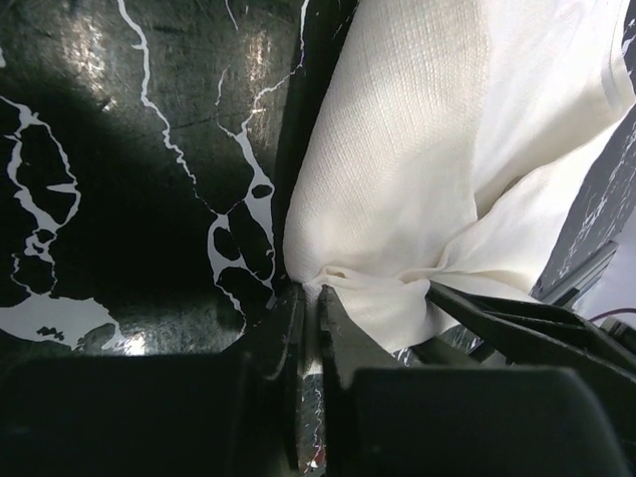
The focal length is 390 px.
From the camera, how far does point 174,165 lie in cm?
10.0

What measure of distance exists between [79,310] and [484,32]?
0.473 ft

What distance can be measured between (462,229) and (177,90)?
158mm

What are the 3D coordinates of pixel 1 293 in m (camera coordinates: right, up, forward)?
(-0.071, -0.012, 0.086)

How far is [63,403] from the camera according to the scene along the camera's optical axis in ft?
0.101

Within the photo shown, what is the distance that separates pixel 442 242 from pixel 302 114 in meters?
0.110

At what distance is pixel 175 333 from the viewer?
124 mm

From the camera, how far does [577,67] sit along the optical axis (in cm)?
22.5

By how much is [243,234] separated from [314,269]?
0.105ft

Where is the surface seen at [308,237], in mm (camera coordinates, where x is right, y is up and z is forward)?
(-3, 0, 134)

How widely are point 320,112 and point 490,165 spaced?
127 millimetres

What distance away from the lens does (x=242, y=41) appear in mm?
97

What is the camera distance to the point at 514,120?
0.205 m

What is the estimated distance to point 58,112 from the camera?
0.259ft

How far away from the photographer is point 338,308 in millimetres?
121

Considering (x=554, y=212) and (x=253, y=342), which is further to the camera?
(x=554, y=212)

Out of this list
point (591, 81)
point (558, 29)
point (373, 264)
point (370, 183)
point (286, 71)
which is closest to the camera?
point (286, 71)

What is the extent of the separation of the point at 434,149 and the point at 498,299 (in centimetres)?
9.2

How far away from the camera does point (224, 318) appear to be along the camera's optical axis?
0.135 meters

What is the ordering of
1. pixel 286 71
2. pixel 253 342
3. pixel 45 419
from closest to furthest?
pixel 45 419 → pixel 253 342 → pixel 286 71

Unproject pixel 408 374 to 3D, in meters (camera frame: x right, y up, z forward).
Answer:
(0.009, -0.014, 0.040)

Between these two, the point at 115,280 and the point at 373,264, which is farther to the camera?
the point at 373,264

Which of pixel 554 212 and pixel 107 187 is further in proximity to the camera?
pixel 554 212
